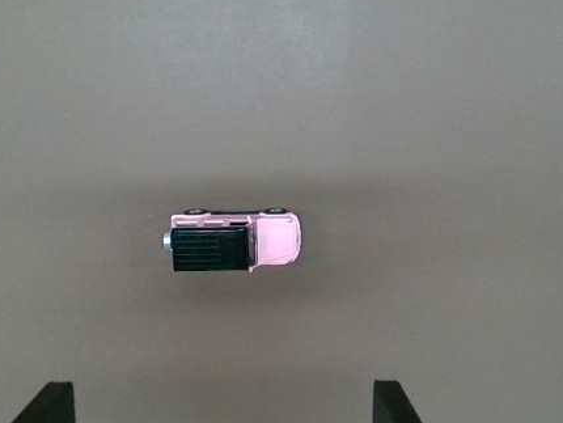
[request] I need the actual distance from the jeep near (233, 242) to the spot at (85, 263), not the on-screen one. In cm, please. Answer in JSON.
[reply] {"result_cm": 17.0}
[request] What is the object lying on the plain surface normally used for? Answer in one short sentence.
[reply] It is a toy normally used for play or for display in a collection.
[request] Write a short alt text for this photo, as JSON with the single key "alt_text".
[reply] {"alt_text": "A pink and black toy car on a plain grey surface, with two dark gripper fingers at the bottom edge."}
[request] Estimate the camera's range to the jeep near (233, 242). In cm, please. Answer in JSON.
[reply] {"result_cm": 46.5}
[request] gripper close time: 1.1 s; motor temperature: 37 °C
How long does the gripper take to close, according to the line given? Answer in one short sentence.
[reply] The gripper takes 1.1 s to close.
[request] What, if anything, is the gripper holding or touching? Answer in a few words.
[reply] Nothing, it's empty.
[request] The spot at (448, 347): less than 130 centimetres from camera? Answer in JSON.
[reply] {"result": true}
